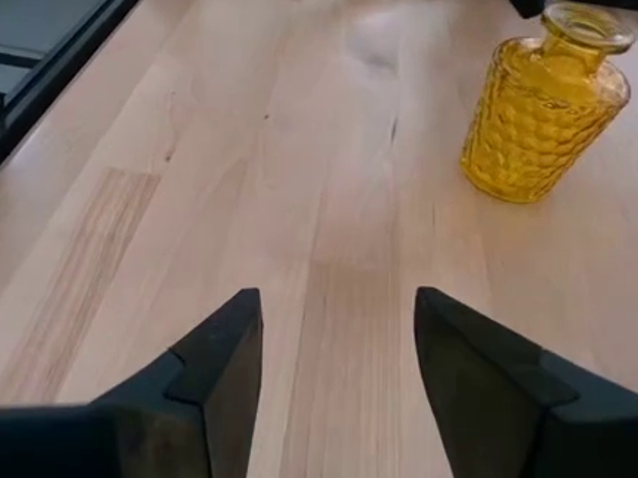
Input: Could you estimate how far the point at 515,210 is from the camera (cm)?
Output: 29.6 centimeters.
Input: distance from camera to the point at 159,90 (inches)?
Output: 13.1 inches.
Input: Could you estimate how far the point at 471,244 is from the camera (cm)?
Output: 27.3 centimeters.
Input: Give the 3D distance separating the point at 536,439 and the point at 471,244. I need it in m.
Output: 0.216 meters.
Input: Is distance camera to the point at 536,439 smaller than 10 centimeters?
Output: Yes.
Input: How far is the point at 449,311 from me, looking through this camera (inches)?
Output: 3.7 inches.
